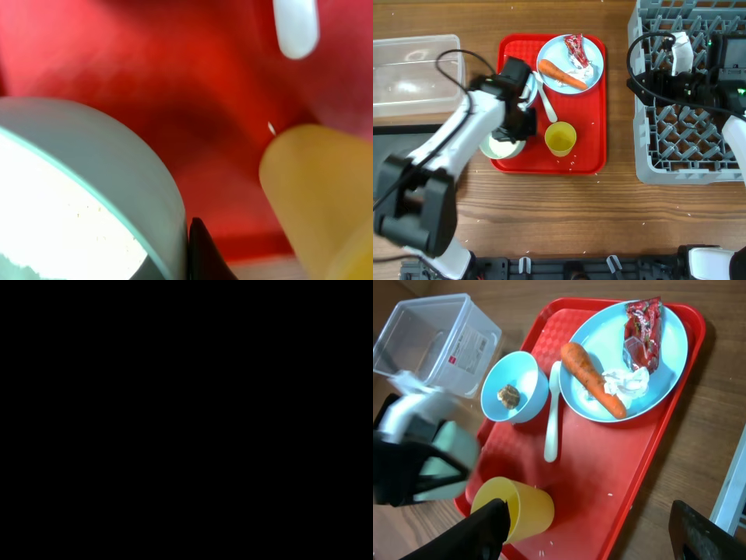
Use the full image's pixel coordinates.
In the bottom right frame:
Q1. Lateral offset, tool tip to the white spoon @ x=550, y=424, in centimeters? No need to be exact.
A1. Just about 6 centimeters left.

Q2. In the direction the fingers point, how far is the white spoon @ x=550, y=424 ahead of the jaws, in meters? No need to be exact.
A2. Close to 0.27 meters.

